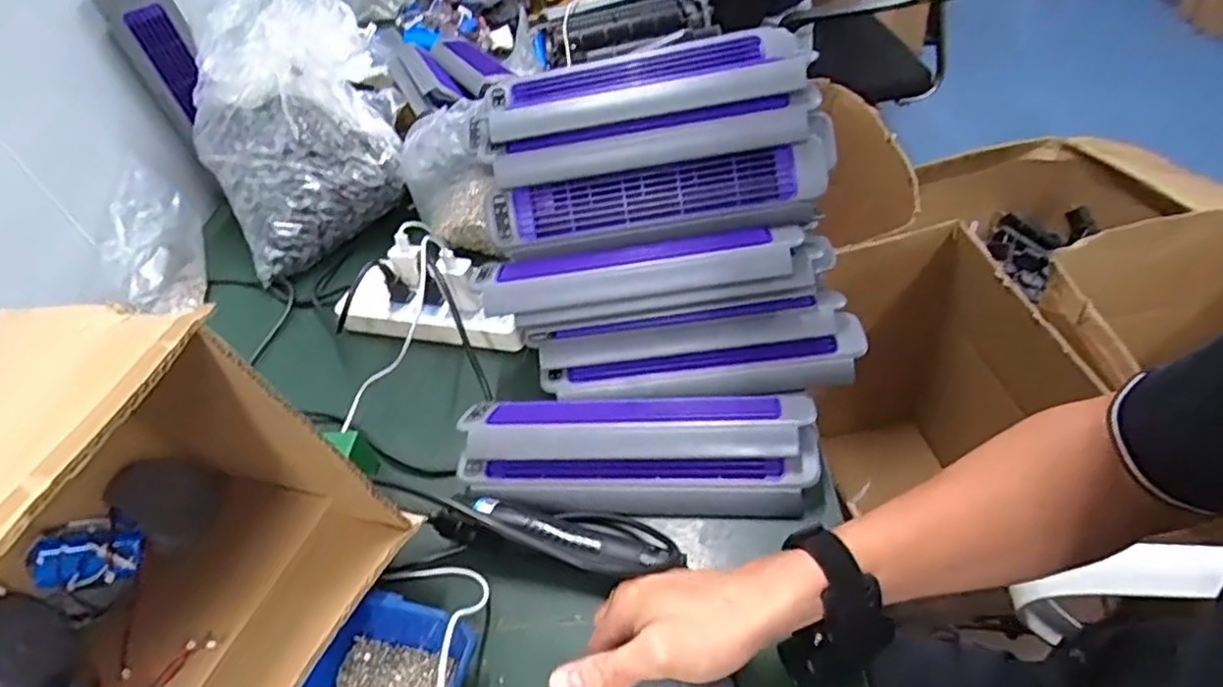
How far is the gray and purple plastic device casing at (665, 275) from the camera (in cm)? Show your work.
Opposite edges: (481, 298), (792, 257)
Real size ≈ 28.4 cm
Size in pixels = √((792 - 481)² + (298 - 257)²) = 314 px
Focal length ≈ 660 px
Depth = focal length × real size / size in pixels = 660 × 28.4 / 314 = 59.7 cm
